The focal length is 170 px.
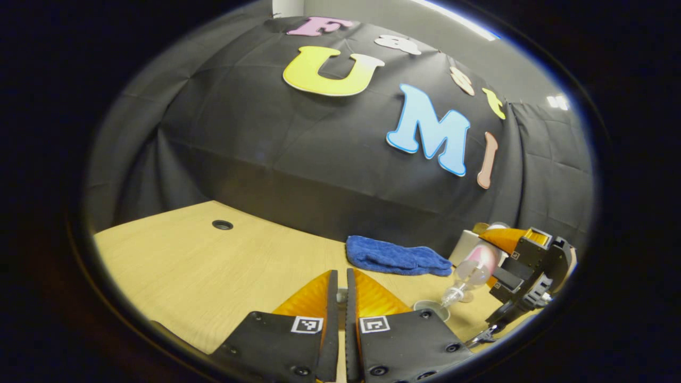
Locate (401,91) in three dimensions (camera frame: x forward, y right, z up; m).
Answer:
(0.499, 0.234, 0.458)

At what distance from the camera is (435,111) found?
52.3 cm

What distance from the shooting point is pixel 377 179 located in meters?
0.526

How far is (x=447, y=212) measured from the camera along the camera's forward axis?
1.893 ft

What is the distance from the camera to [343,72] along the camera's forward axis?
46.1 centimetres

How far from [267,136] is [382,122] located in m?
0.377

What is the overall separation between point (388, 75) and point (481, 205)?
0.772m

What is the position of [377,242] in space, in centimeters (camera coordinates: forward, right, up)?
(53.2, 12.2, -16.9)

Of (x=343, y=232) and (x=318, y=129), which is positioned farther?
(x=343, y=232)

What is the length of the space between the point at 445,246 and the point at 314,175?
625 mm

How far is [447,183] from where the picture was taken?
55.9 cm

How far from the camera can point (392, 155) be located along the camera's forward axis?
52.1cm

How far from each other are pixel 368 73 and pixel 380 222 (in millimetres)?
627

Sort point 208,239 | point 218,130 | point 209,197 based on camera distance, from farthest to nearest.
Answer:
point 209,197 > point 218,130 > point 208,239

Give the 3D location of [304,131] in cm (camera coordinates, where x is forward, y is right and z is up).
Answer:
(47.7, -11.0, 23.0)

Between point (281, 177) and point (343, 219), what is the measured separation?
0.812 feet

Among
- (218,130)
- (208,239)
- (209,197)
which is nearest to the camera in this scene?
(208,239)

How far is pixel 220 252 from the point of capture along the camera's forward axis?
241 millimetres

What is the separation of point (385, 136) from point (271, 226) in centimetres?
48.6

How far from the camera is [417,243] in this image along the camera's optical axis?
1.911 feet

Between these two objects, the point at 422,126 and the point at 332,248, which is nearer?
the point at 332,248

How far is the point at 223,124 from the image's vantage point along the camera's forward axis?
0.426 m
